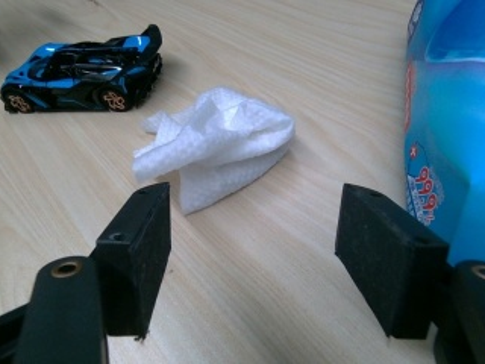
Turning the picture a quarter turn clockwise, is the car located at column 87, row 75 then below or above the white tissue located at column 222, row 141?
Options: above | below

above

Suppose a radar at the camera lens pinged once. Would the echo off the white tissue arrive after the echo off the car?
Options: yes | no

no

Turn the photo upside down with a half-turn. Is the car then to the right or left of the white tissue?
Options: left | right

right

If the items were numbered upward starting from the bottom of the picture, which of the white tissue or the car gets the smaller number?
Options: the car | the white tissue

the white tissue

